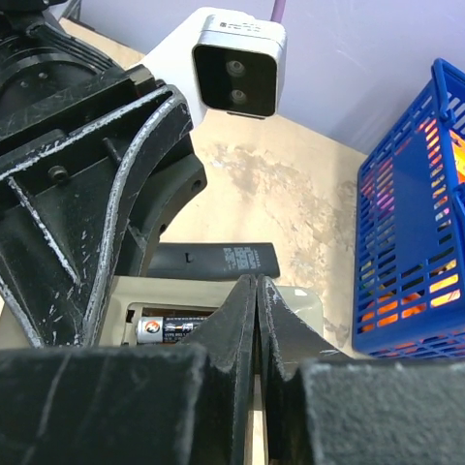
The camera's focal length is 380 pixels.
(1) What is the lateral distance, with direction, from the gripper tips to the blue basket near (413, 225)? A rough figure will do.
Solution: 18 cm right.
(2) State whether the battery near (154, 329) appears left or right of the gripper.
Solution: Left.
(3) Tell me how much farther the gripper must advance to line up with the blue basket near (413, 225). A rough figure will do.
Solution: 21 cm.
